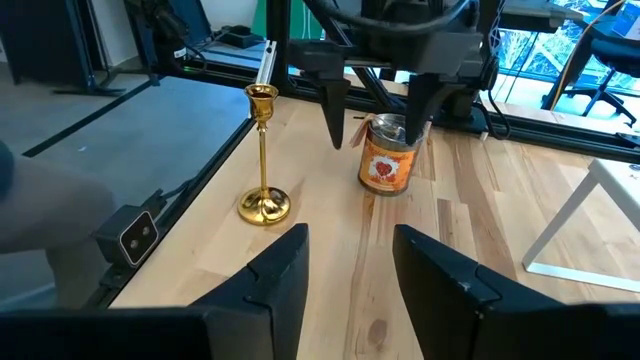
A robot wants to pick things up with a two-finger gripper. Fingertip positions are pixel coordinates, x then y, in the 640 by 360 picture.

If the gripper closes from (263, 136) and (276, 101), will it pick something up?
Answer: Yes

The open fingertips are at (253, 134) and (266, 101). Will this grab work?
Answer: Yes

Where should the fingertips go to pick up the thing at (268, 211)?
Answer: [[235, 117], [287, 117]]

